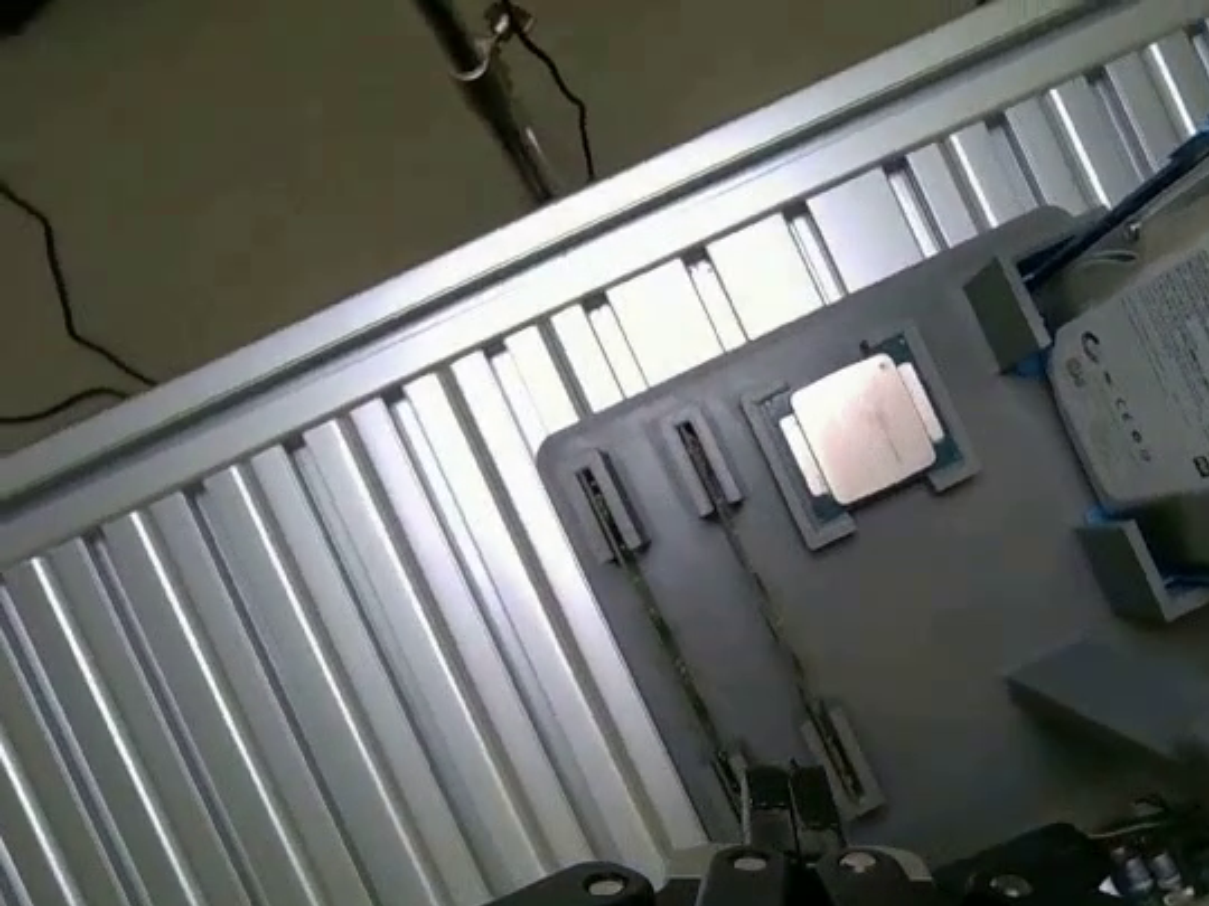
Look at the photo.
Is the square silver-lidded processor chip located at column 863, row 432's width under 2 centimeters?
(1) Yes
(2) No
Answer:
2
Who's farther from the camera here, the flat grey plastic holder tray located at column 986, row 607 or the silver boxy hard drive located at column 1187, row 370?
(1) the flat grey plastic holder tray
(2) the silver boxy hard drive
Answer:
1
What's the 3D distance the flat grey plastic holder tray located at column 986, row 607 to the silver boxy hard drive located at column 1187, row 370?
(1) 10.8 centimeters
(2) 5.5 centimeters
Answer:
1
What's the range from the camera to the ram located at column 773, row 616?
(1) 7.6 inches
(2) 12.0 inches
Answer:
2
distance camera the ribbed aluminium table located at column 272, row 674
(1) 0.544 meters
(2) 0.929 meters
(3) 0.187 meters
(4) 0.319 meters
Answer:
4
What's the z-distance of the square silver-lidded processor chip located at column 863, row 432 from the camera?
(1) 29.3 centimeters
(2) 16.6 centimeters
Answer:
1
